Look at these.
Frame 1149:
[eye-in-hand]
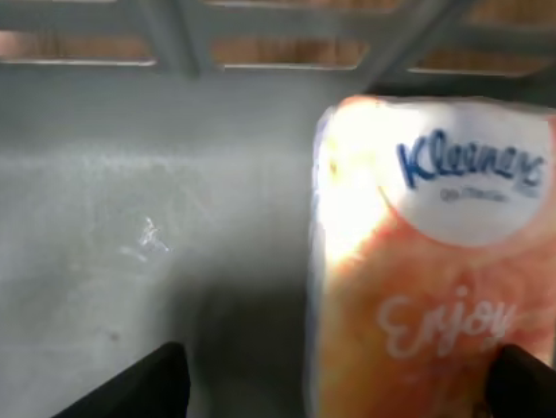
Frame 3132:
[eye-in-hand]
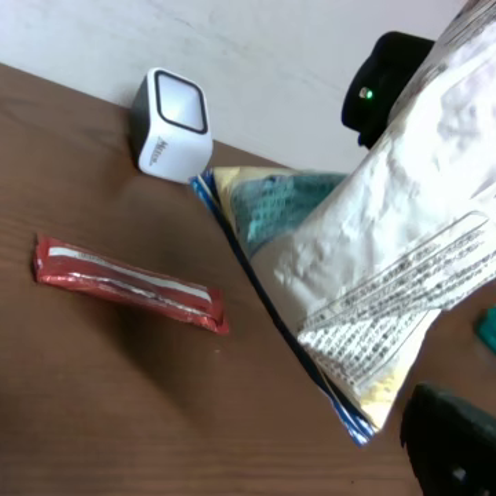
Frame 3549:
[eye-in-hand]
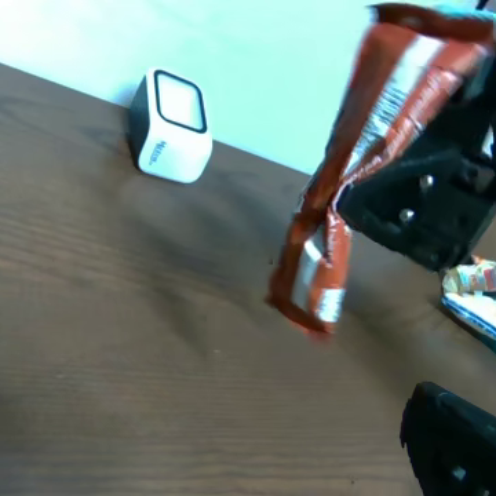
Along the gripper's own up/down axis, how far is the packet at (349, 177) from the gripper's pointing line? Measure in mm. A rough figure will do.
The packet at (349, 177) is 7 millimeters up.

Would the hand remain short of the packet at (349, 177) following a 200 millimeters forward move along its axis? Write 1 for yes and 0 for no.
0

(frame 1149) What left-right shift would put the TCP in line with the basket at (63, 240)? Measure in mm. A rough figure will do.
I'd say 58 millimeters left.

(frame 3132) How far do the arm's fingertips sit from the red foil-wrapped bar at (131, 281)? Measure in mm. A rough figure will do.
That's about 301 millimeters.

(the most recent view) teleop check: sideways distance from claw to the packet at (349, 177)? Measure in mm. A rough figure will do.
Should be 81 millimeters right.

